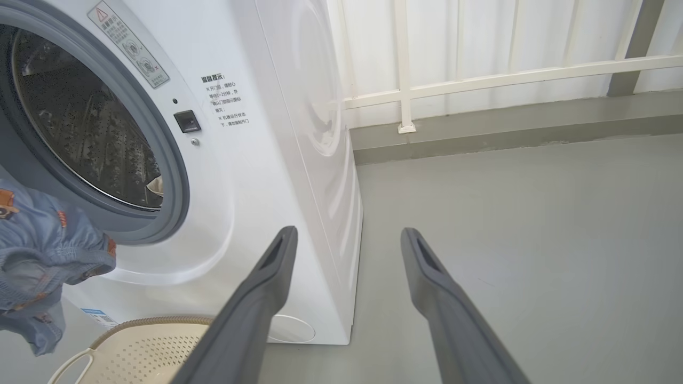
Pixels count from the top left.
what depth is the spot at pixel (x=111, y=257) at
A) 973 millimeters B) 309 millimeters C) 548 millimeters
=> B
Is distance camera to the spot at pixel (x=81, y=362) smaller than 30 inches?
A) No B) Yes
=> B
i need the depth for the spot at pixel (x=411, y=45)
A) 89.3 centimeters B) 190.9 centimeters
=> A
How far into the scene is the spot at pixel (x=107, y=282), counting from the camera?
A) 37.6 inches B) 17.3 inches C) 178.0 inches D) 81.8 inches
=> B
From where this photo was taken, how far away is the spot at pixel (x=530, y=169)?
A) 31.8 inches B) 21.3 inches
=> A
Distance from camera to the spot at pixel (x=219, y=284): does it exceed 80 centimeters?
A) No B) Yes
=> A
